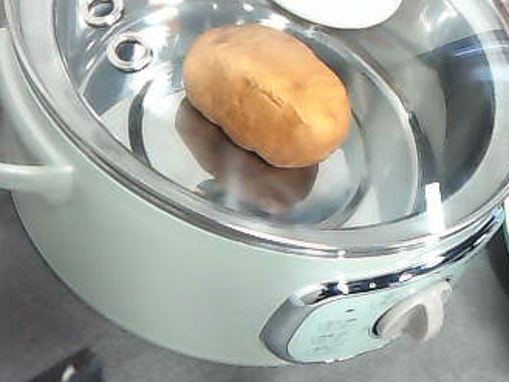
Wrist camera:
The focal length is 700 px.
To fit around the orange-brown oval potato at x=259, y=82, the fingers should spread 0.062 m.
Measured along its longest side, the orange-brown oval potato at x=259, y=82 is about 0.091 m.
